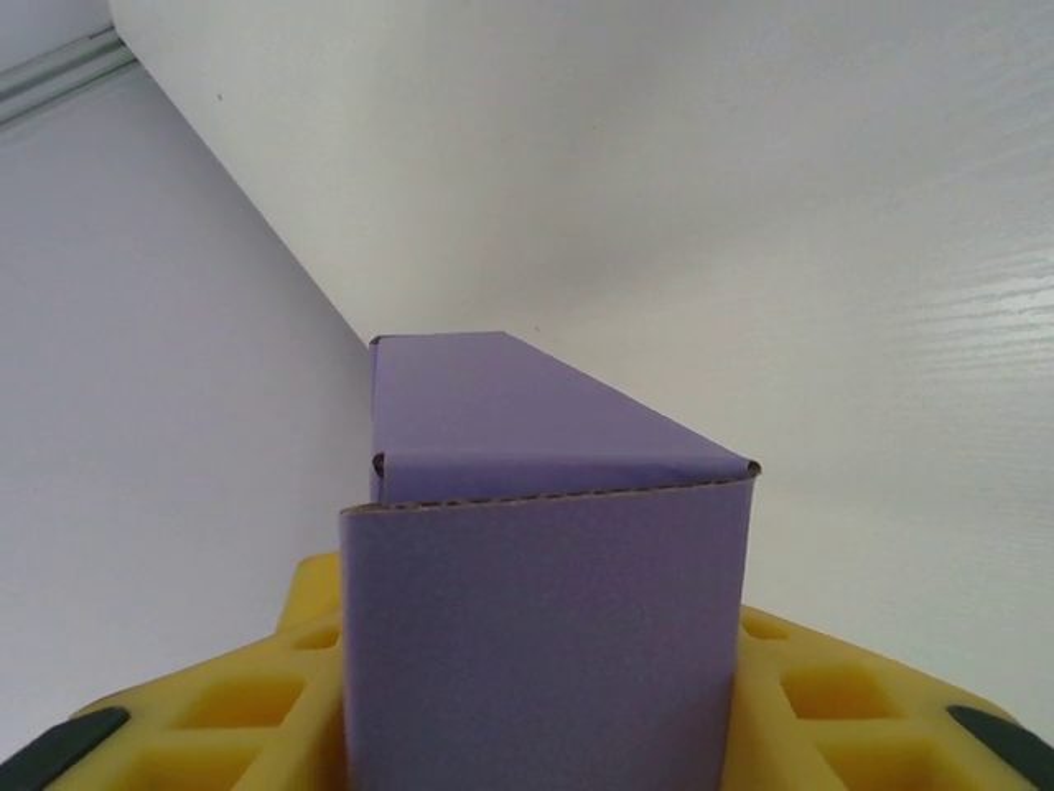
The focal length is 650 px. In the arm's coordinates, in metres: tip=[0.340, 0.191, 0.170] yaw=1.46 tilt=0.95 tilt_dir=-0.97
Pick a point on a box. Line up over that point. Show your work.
Box: pixel (544, 645)
Spot straight below the gripper: (1003, 168)
Error right in the image: about 0.005 m, ignoring height (the point only appears left of the landing spot because of the viewpoint)
Error up in the image: about 0.033 m, ignoring height (the point only appears below the landing spot because of the viewpoint)
Image right, in the arm's axes = (cos(yaw), sin(yaw)) = (cos(1.46), sin(1.46)) = (0.111, 0.994)
Image up, in the arm's axes = (-sin(yaw), cos(yaw)) = (-0.994, 0.111)
Move = error right * image right + error up * image up = 0.005 * (0.111, 0.994) + 0.033 * (-0.994, 0.111) = (-0.032, 0.009) m
Goal = tip + move = (0.340, 0.191) + (-0.032, 0.009) = (0.308, 0.200) m
Length of the move = sqrt((-0.032)^2 + 0.009^2) = 0.033 m
Lined up before moving (within 0.02 m)? 0.033 >= 0.02, so no
